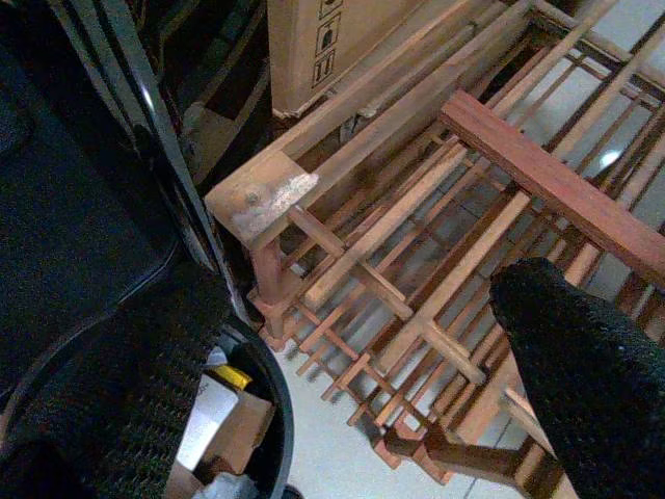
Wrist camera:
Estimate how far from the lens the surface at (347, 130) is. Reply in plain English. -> Roughly 325mm.
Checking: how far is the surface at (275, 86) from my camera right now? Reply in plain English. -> About 293mm.
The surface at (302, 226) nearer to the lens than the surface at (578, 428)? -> no
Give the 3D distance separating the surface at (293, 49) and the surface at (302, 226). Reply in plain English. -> Just about 111mm.
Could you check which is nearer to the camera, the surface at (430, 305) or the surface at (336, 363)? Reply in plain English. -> The surface at (430, 305).
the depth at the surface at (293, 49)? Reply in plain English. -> Maybe 262mm.
